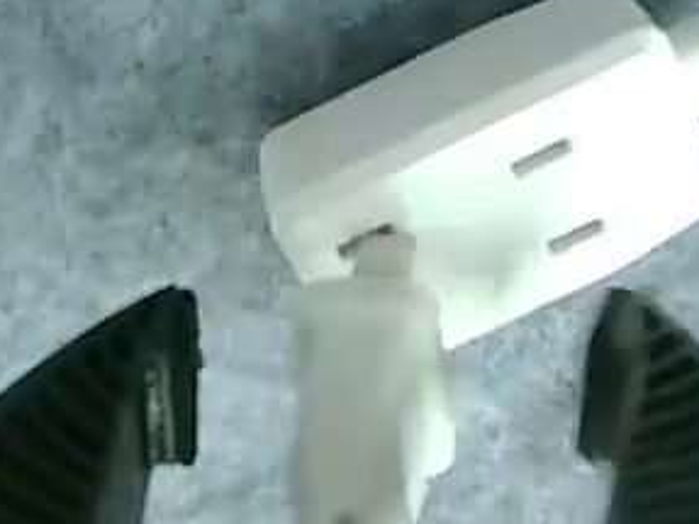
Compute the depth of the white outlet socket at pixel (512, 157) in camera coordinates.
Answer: 13.3 centimetres
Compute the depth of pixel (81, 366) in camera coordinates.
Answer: 11.3 centimetres
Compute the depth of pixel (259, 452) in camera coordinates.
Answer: 18.5 centimetres
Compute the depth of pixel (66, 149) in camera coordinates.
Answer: 14.9 centimetres
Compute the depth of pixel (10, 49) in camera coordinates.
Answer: 14.0 centimetres
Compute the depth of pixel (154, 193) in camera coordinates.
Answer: 15.6 centimetres
